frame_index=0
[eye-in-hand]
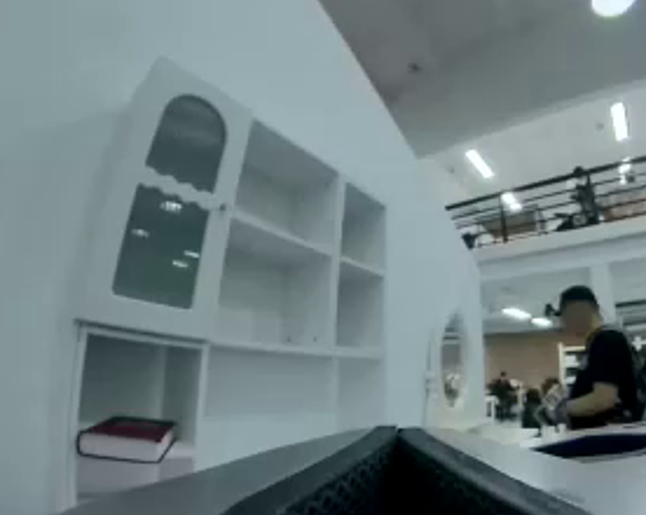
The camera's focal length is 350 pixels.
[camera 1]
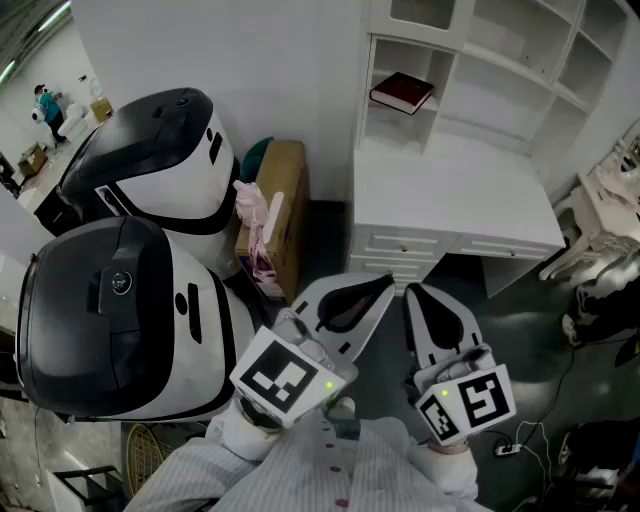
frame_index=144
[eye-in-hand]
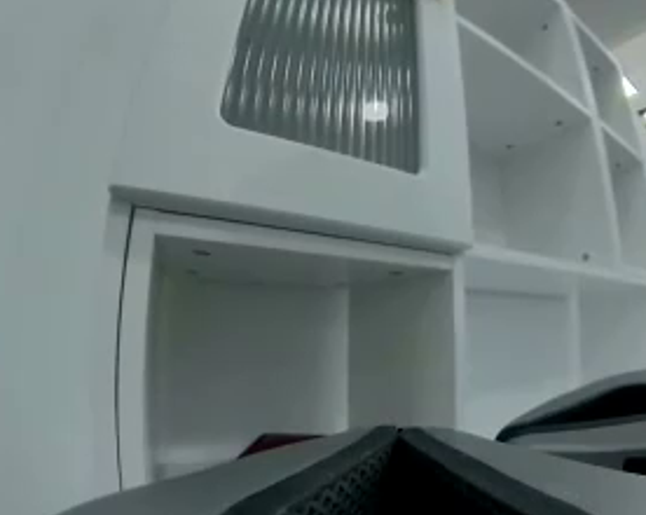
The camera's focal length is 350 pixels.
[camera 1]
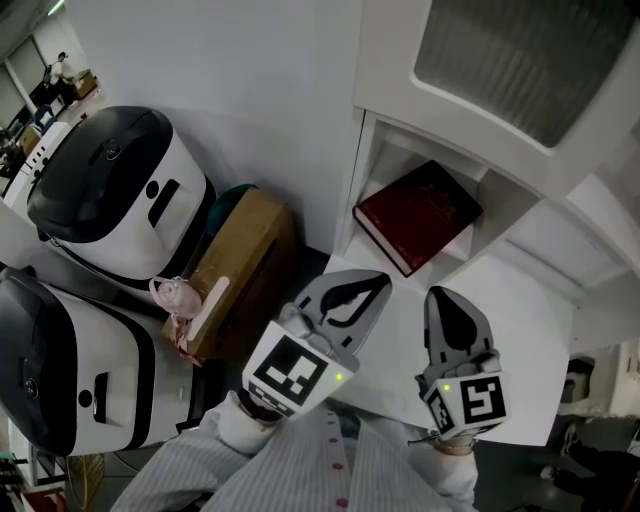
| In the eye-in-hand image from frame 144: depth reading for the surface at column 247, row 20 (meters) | 0.26 |
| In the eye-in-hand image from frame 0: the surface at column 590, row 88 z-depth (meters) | 3.65 |
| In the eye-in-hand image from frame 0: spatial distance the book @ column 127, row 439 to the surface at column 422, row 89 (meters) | 5.93 |
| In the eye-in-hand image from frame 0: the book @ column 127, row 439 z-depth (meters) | 0.60 |
